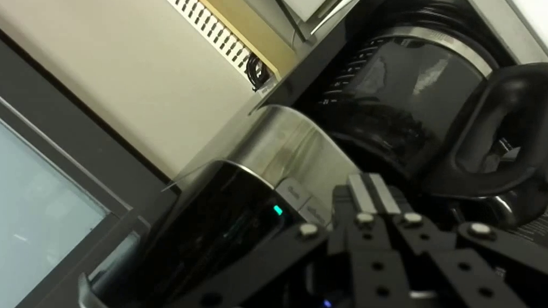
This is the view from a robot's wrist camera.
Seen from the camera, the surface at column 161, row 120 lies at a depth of 56.0 centimeters.
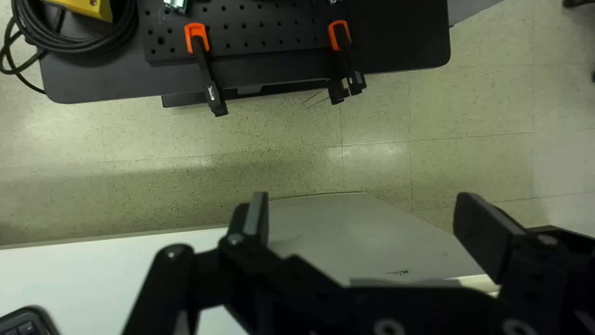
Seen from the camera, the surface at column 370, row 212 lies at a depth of 118.9 centimeters.
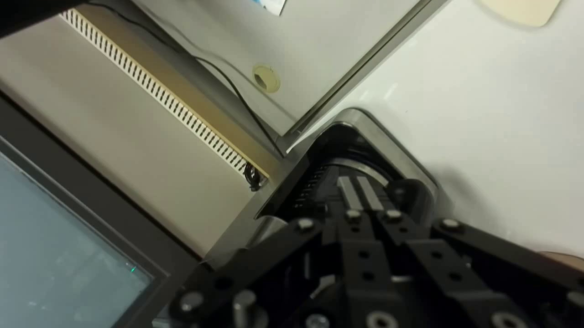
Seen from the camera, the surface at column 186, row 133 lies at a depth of 73.8 centimeters.
